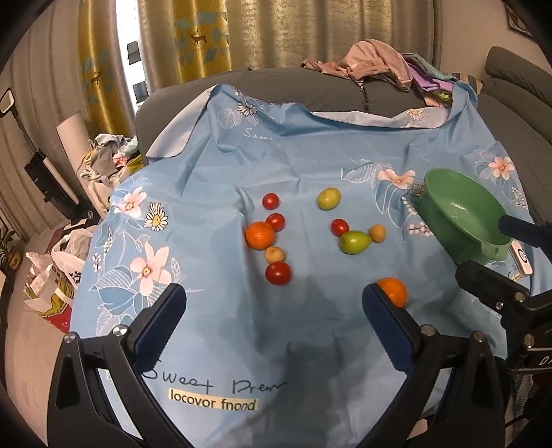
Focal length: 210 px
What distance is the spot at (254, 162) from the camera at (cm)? Roughly 44.9 centimeters.
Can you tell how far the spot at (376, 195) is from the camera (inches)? I'd say 14.3 inches.
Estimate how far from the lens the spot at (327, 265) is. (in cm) That's 27.8 centimeters.
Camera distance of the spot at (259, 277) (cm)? 26.3 centimeters or so.
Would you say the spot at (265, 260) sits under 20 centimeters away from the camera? Nope.
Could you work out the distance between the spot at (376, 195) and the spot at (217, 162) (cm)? I get 35.8 centimeters.
